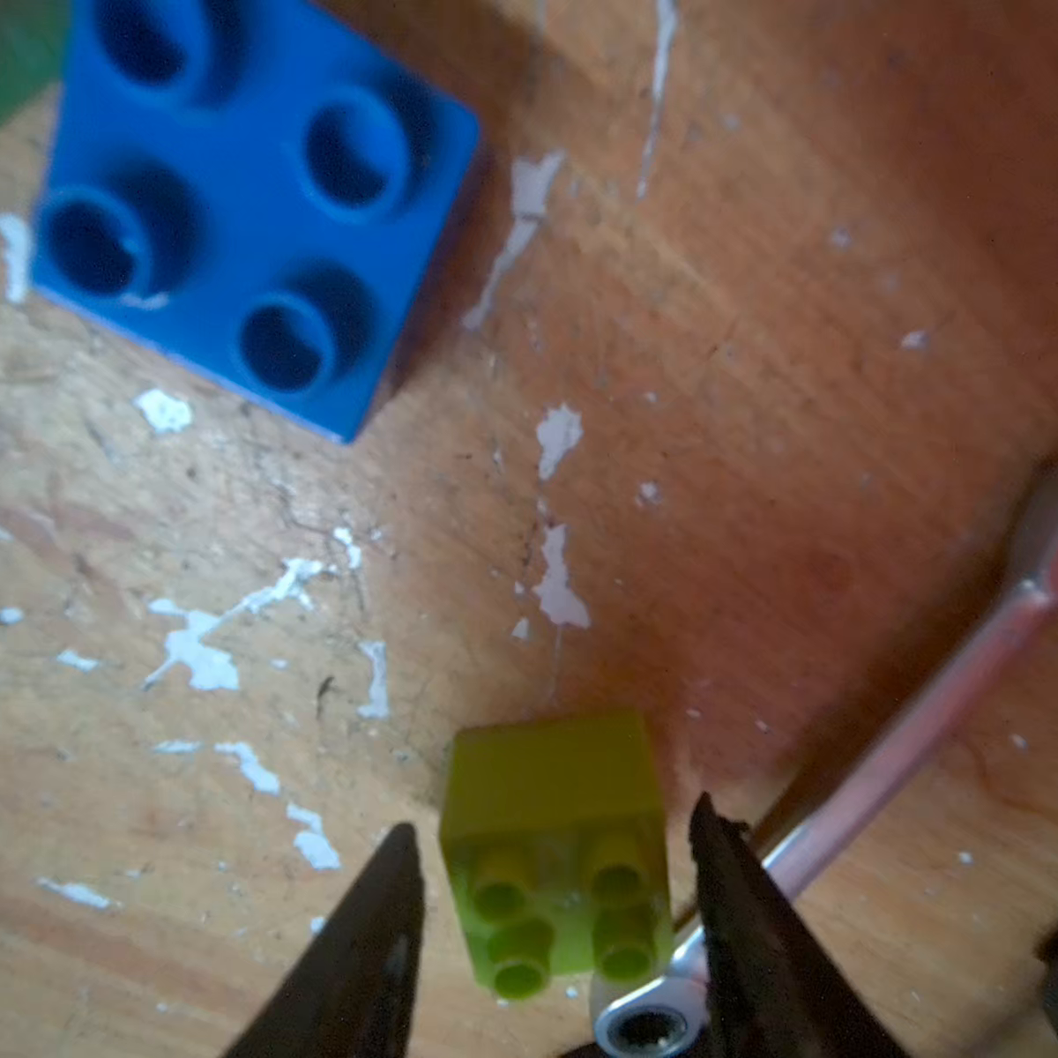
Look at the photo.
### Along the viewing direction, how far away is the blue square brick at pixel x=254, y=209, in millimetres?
52

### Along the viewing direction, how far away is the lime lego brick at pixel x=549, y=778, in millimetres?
86

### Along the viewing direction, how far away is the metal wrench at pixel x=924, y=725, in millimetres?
94

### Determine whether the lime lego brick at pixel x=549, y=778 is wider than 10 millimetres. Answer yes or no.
yes

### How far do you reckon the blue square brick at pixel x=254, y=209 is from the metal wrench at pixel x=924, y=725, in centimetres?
10.9

